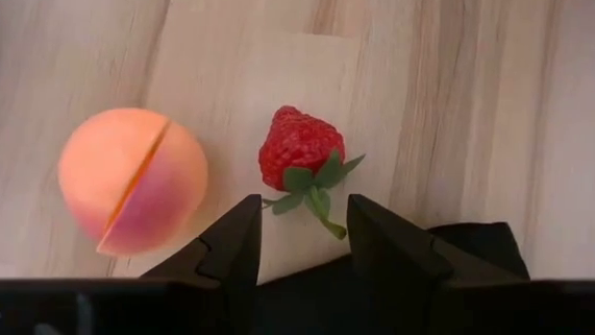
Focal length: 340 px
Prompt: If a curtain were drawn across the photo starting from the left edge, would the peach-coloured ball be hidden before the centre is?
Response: yes

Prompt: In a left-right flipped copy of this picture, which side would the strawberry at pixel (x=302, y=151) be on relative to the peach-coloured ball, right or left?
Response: left

